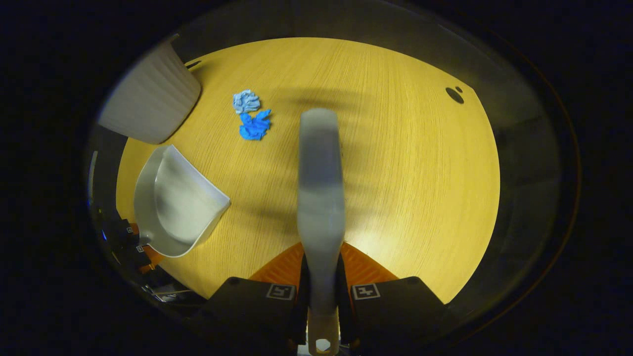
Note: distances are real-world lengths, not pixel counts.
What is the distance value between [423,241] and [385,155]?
0.153 metres

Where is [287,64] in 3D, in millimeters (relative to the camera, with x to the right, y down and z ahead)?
(-55, -248, 209)

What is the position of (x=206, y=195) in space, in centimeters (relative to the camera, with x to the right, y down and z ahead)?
(-17.1, 2.4, 20.0)

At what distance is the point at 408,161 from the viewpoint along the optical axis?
0.625ft

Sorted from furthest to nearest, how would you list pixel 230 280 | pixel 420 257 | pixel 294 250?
pixel 420 257 > pixel 294 250 > pixel 230 280

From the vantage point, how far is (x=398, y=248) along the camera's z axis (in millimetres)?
180

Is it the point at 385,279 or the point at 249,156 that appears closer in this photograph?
the point at 385,279

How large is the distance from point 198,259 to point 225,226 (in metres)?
0.116

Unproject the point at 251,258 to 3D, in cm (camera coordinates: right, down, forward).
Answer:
(-9.4, 12.4, 18.7)

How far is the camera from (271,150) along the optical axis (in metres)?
0.197

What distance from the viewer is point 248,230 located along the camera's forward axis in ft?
0.626

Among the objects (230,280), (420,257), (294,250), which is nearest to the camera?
(230,280)

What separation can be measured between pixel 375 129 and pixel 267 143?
0.149 m

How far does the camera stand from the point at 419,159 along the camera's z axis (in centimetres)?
19.0

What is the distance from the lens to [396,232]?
18.3 centimetres

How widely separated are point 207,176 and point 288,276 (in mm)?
203

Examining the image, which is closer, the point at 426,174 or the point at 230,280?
the point at 230,280

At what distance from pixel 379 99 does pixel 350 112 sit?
60 mm

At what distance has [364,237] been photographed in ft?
0.608

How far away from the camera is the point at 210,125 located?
20.4cm

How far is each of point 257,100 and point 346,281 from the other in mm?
262

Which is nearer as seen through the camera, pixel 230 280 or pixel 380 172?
pixel 230 280

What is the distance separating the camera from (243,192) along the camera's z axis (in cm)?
19.5
